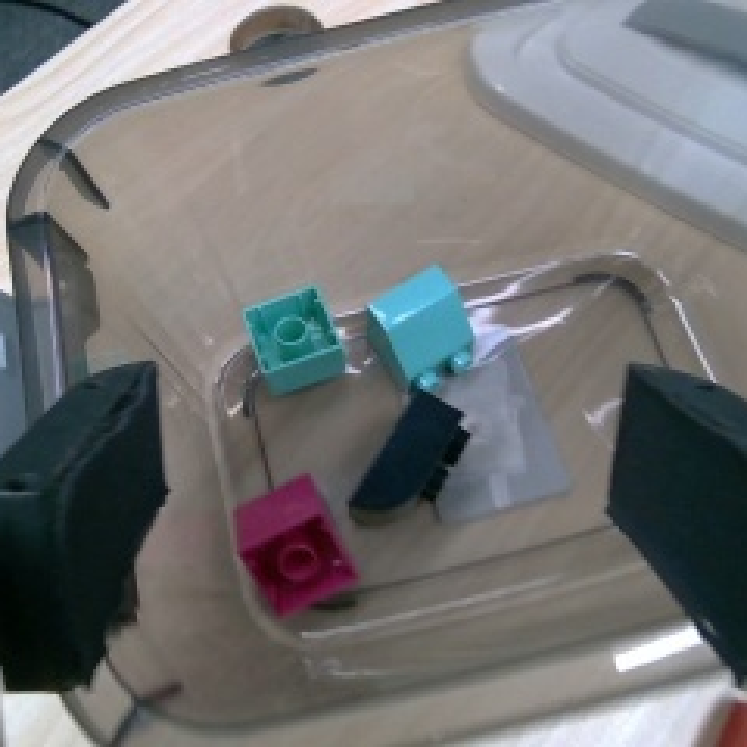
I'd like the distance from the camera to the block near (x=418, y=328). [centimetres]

Approx. 25 centimetres

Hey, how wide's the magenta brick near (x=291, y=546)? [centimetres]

Approx. 3 centimetres

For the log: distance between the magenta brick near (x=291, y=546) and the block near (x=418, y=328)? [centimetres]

Approx. 9 centimetres

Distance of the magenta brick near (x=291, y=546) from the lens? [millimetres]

Approx. 228 millimetres

